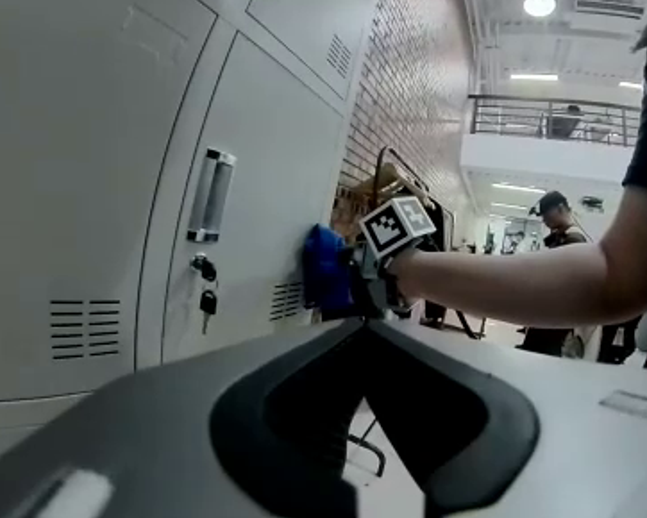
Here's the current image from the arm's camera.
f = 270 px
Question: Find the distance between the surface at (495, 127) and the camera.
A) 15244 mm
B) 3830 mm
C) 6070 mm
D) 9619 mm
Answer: B

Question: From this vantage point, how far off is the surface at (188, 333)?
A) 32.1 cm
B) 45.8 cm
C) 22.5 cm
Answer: A

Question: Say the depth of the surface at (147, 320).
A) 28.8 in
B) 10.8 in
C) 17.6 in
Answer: B

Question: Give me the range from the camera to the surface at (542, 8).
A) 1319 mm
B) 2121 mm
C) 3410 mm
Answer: B

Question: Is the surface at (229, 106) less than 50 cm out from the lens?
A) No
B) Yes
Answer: B

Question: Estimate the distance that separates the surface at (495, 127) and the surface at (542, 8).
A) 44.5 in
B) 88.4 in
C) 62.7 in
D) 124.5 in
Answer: B

